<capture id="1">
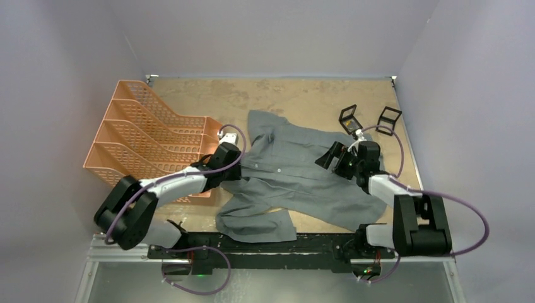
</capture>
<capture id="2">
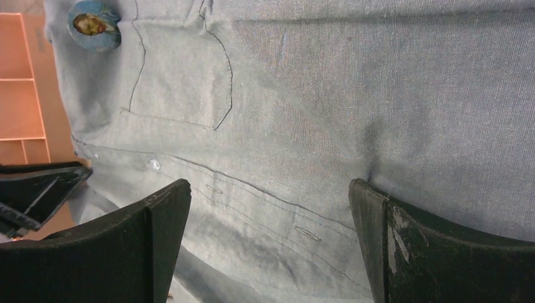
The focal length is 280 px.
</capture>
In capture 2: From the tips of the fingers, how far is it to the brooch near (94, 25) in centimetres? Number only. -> 23.4
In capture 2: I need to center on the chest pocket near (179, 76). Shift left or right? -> left
